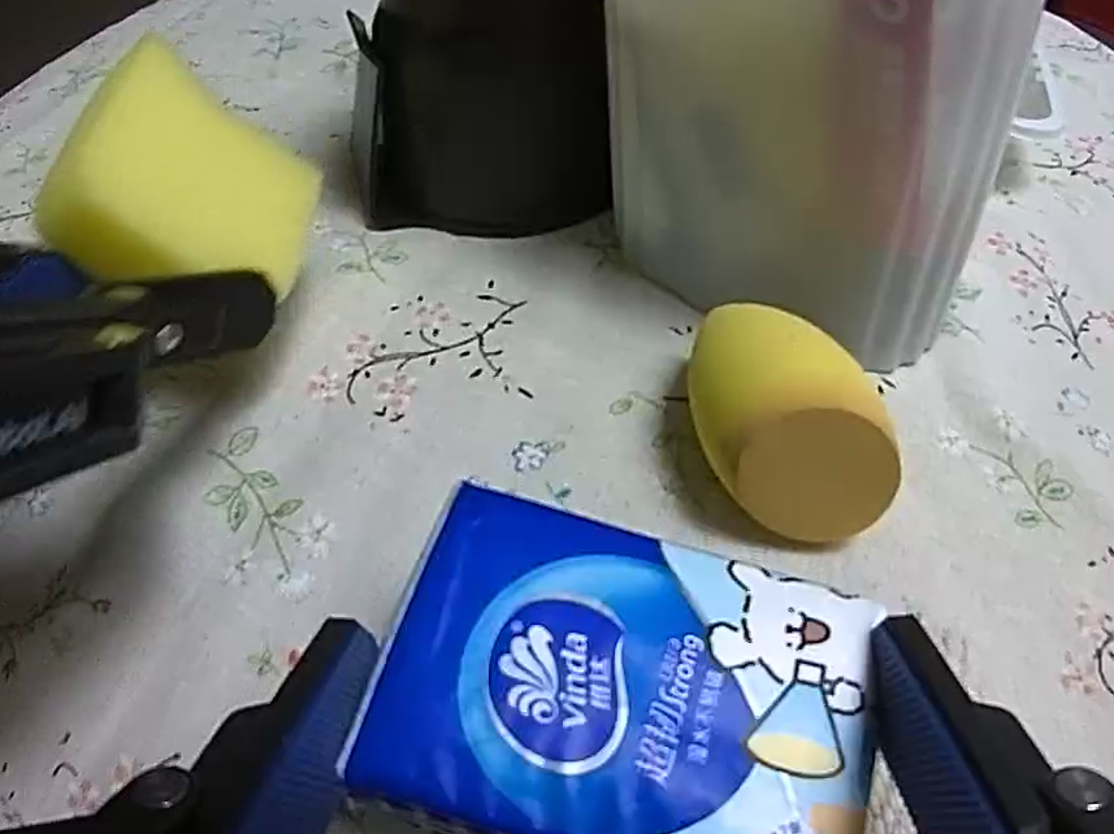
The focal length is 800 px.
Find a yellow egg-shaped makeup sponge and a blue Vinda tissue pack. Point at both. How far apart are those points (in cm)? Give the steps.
Yellow egg-shaped makeup sponge: at (792, 420), depth ≈ 15.5 cm
Blue Vinda tissue pack: at (582, 690), depth ≈ 10.4 cm
Difference in the image plane ≈ 5.4 cm
Depth difference = 15.5 − 10.4 = 5.1 cm
Distance = √(difference in the image plane² + depth difference²) = √(5.4² + 5.1²) = 7.4 cm
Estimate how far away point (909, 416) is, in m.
0.199
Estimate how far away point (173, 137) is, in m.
0.153
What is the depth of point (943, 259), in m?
0.182
